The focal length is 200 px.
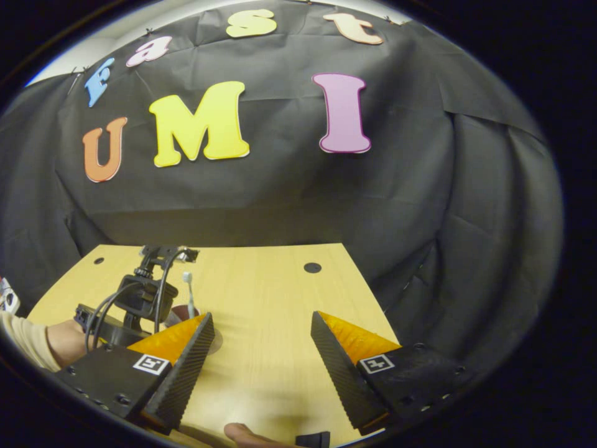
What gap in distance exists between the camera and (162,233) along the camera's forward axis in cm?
62.7

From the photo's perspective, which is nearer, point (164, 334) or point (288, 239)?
point (164, 334)

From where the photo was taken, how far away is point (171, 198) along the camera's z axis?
0.593m

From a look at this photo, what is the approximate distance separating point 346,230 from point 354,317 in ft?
1.178

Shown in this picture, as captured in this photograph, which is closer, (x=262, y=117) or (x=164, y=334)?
(x=164, y=334)

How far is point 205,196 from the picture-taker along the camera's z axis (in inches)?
23.64

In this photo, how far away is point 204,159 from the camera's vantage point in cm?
56.5

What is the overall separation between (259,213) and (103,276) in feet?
2.054

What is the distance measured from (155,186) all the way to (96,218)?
1.432 ft

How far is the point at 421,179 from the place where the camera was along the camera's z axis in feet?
1.929

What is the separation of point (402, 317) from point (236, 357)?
817 millimetres

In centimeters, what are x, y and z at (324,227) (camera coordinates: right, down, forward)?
(8.8, 1.3, 67.2)

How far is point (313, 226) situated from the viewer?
0.669m

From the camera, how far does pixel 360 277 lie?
1.720ft

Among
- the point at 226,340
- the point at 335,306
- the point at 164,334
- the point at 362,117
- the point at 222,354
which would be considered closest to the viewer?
the point at 164,334

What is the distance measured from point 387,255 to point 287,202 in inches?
17.74

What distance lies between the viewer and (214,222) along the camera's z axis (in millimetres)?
635

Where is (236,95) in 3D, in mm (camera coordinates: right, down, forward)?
(-172, -466, 484)

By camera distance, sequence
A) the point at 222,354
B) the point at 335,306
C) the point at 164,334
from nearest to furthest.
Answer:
the point at 164,334 < the point at 222,354 < the point at 335,306

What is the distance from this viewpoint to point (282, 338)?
334 mm

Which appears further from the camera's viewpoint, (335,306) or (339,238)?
(339,238)

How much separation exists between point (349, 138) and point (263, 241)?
47.6 centimetres

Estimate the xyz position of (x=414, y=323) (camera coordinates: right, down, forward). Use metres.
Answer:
(0.554, 0.493, 0.682)
